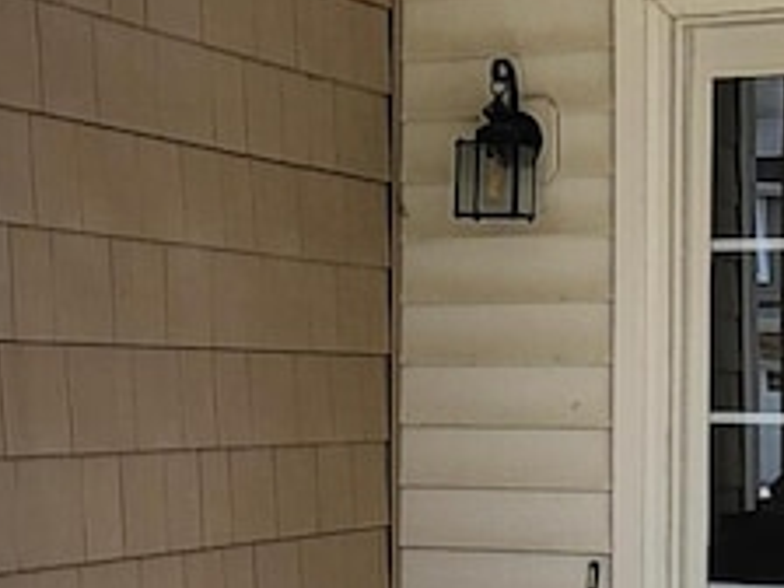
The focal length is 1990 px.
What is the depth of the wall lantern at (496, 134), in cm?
386.7
